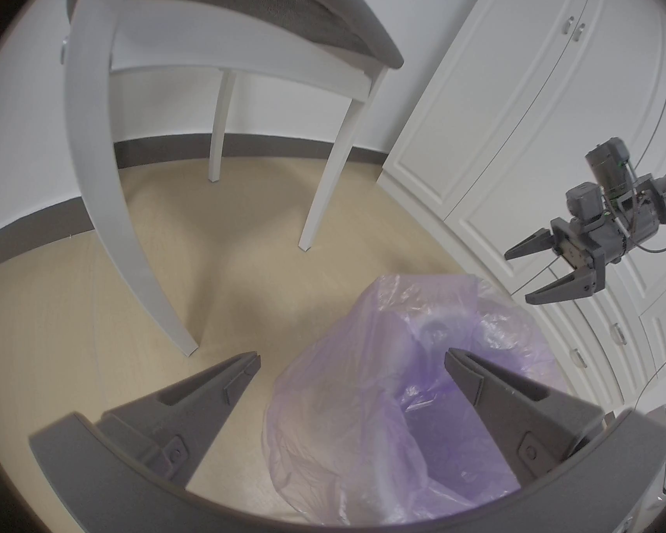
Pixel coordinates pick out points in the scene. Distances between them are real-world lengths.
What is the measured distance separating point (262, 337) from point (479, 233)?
77.5cm

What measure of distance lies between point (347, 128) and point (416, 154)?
23.92 inches

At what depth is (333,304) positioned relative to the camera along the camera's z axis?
435 millimetres

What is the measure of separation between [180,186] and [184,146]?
0.592 feet

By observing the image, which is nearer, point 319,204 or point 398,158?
point 319,204

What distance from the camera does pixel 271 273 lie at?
42.9 cm

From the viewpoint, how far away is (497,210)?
56.4cm

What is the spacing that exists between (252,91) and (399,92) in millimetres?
723

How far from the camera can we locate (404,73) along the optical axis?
688mm

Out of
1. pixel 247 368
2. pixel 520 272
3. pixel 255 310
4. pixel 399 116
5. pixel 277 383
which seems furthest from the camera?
pixel 399 116

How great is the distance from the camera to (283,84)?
21.19 inches

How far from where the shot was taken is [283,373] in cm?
31.3

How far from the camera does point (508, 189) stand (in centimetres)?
51.1

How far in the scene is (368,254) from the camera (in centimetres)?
58.1

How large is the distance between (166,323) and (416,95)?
1342mm

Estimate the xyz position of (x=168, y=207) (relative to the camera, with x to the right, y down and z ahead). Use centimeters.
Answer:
(-42.3, -14.3, 42.5)

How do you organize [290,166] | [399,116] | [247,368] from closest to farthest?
1. [247,368]
2. [290,166]
3. [399,116]

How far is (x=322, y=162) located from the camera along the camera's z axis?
2.913 ft

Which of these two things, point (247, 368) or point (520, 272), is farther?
point (520, 272)

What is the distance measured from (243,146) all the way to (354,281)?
643mm

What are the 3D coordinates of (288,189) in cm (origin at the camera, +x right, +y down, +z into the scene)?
(-15.2, -25.7, 64.8)

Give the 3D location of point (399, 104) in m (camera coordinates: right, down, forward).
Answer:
(0.339, -0.854, 0.840)
